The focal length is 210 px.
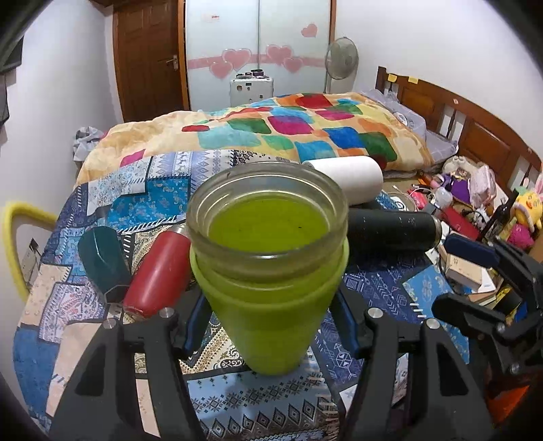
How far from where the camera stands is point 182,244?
21.7 cm

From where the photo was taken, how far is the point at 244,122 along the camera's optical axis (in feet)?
2.187

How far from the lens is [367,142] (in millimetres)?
720

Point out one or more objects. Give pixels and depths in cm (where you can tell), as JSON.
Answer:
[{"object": "patterned cloth", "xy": [271, 407]}, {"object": "dark green cup", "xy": [101, 257], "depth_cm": 18.8}, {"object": "lime-green cup", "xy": [271, 298], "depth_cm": 5.6}, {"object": "red flask", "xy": [156, 271], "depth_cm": 18.3}]

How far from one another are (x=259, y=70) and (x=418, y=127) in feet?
4.487

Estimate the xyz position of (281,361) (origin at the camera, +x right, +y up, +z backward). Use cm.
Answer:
(0.6, -9.2, -11.1)

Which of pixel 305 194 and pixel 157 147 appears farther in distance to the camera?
pixel 157 147

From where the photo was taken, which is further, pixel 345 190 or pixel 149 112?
pixel 149 112

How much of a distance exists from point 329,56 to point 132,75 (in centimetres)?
218.1

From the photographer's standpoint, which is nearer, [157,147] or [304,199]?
[304,199]

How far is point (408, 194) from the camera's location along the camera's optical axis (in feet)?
2.332

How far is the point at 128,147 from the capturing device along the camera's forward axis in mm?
562

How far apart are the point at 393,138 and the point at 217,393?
1004mm

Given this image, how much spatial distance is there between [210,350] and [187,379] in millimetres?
42

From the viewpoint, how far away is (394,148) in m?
0.743

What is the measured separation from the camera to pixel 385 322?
0.064m

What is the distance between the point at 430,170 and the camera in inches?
31.78

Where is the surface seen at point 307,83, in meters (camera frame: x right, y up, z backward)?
(0.382, 1.414, -1.841)
